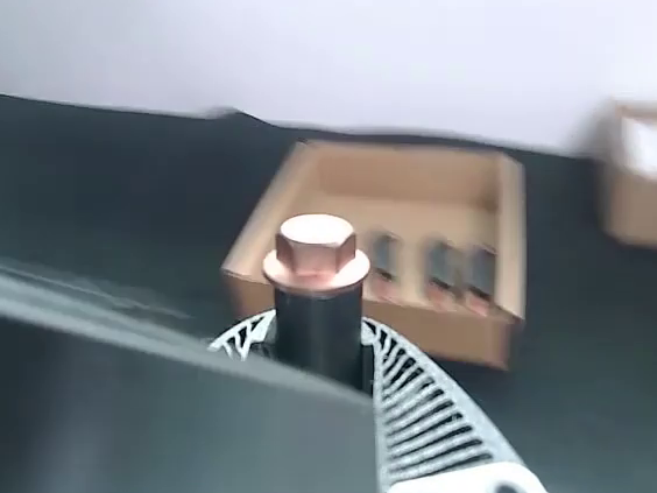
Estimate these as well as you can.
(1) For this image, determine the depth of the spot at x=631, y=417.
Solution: 266 millimetres
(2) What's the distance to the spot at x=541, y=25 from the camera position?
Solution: 392 millimetres
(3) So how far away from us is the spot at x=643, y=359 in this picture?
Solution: 294 millimetres
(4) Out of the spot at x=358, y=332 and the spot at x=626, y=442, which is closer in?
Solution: the spot at x=358, y=332
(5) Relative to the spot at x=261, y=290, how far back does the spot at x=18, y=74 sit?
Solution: 314 millimetres
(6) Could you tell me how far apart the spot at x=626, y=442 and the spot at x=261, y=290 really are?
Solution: 198 millimetres
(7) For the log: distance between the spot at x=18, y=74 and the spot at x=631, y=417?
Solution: 677 millimetres
